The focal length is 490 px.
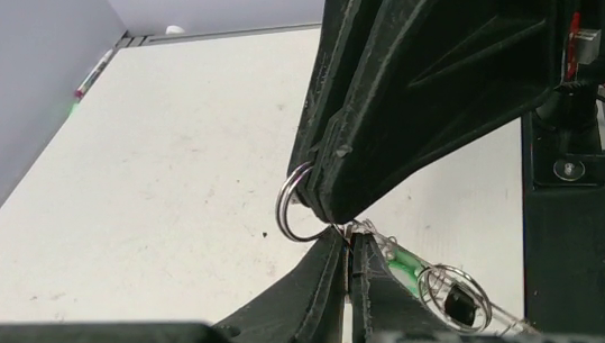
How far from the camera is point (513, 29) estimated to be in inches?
5.07

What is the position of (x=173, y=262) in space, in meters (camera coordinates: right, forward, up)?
(-0.144, 0.571, -0.103)

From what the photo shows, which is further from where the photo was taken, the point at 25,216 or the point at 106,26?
the point at 106,26

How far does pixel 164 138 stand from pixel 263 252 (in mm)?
282

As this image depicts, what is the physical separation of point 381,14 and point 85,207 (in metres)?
0.649

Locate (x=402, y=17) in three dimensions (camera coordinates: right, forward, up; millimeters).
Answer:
(24, 113, 36)

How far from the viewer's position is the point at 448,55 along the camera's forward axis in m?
0.124

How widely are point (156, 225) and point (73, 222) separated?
0.130 m

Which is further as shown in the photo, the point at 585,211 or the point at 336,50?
the point at 585,211

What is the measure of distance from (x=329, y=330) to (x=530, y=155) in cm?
46.7

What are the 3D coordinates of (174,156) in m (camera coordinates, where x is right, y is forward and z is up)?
(-0.172, 0.695, 0.020)

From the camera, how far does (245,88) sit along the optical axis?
2.459 ft

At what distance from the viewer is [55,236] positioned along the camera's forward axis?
26.25 inches

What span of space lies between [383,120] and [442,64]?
2.3 cm

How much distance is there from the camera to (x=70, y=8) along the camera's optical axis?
2.967 feet

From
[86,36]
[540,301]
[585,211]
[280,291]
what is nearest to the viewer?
[280,291]

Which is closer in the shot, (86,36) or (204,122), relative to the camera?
(204,122)

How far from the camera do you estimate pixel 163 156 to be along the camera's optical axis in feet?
2.306

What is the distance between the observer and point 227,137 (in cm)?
68.6

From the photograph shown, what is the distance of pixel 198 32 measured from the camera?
3.190ft

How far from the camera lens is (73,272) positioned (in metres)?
0.613

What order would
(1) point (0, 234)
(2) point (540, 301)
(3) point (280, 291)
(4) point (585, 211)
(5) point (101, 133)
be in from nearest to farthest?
(3) point (280, 291)
(2) point (540, 301)
(4) point (585, 211)
(1) point (0, 234)
(5) point (101, 133)

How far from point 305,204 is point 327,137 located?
21mm
